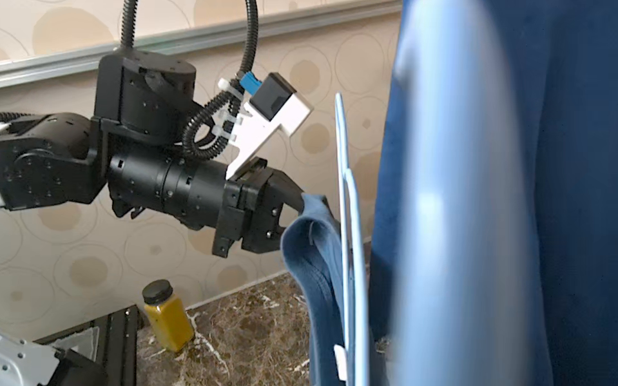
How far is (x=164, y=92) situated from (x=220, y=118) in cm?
4.9

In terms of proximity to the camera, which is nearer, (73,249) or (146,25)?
(146,25)

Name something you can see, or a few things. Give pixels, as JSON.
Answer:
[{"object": "pale hanger", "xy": [452, 257]}]

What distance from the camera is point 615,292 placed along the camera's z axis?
35.1 cm

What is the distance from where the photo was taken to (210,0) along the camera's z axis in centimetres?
71.4

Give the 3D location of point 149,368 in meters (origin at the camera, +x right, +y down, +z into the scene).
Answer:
(-0.246, 0.259, 0.709)

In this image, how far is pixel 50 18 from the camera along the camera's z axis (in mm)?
661

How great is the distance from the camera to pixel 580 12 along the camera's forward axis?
0.260m

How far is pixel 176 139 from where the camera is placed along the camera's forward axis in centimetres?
37.6

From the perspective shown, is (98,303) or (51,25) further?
(98,303)

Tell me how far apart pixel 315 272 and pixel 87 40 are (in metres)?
0.664

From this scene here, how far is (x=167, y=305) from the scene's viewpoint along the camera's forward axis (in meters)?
0.698

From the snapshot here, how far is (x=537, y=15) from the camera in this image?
0.252m

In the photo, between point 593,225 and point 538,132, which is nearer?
point 538,132

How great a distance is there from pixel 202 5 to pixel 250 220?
0.457 meters

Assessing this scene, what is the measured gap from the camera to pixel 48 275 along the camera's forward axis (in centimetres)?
78.9

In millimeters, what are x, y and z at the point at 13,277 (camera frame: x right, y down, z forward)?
(-481, 131, 774)

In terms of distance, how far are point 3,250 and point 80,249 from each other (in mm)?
104
